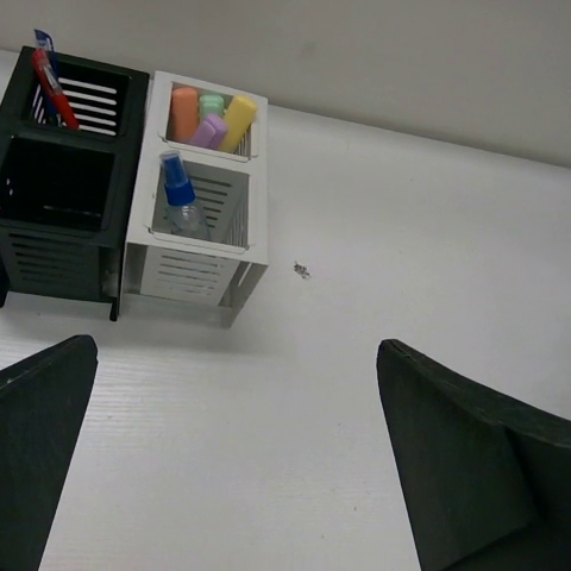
Please, the length of the white organizer at pixel (177, 276)?
0.219 metres
narrower than 0.06 metres, the white organizer at pixel (177, 276)?
no
Compare the white organizer at pixel (177, 276) with the black organizer at pixel (16, 238): which one is closer to the camera?
the black organizer
What depth does the camera see the red pen at pixel (39, 60) at?
0.375 metres
